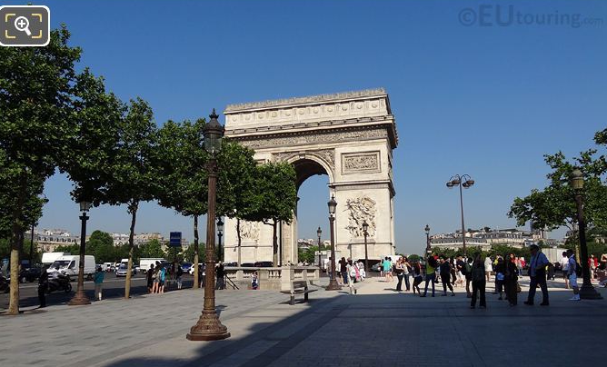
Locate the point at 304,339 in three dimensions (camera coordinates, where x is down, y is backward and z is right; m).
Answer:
(3.02, -9.46, 0.03)

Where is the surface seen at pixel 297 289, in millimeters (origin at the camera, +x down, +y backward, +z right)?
(3946, -18209, -221)

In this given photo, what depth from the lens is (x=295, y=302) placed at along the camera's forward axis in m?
17.9

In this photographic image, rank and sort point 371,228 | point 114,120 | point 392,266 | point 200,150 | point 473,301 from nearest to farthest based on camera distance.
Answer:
point 473,301
point 114,120
point 200,150
point 392,266
point 371,228

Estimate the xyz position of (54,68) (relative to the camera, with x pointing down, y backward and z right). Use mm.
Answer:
(-3911, -16531, -8486)

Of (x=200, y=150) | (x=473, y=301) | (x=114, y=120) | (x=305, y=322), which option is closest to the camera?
(x=305, y=322)

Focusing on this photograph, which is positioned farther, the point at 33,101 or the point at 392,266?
the point at 392,266

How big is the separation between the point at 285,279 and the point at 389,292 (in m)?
5.24

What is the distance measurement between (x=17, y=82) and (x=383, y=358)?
568 inches

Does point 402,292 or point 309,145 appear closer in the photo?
point 402,292

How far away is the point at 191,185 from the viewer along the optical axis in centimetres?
2753

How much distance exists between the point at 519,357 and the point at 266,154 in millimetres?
42512

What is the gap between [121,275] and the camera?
58432 mm

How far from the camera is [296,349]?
8380 millimetres

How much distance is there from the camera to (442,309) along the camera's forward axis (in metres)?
14.3

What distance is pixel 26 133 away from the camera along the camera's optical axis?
1552cm

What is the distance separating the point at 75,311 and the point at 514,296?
14.4 meters

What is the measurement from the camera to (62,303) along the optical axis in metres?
20.3

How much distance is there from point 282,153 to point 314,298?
2964cm

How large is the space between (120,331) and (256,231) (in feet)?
121

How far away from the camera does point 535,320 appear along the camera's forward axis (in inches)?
436

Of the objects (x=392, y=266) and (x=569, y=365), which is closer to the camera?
(x=569, y=365)

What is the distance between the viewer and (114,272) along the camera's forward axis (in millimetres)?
78709
